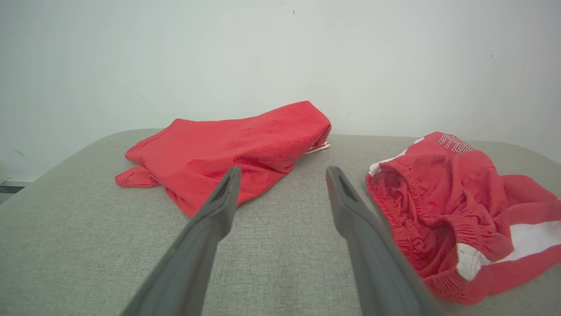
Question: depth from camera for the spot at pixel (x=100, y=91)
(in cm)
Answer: 59.3

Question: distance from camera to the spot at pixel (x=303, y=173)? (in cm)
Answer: 32.6

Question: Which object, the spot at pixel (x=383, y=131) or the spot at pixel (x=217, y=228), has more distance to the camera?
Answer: spot at pixel (x=383, y=131)

